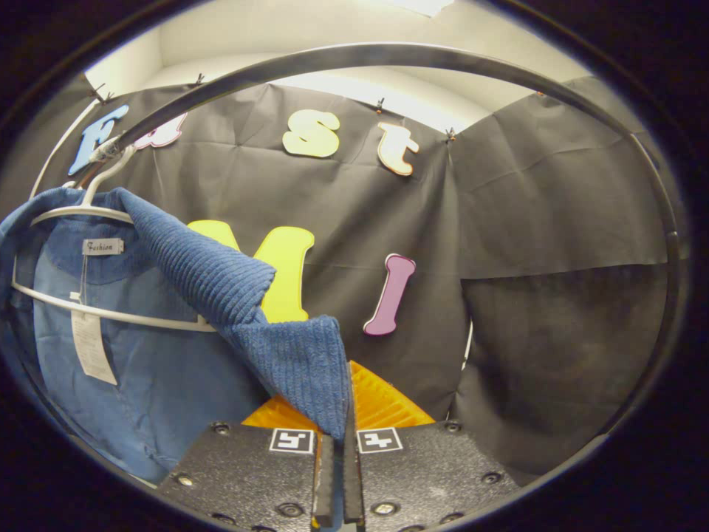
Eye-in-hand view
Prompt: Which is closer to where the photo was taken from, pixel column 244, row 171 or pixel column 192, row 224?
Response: pixel column 192, row 224

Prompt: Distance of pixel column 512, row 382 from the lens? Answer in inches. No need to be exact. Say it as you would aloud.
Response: twenty-two inches

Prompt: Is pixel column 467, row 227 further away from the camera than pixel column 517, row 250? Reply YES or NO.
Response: YES

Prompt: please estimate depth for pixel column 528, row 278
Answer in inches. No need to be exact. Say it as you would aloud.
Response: twenty-two inches

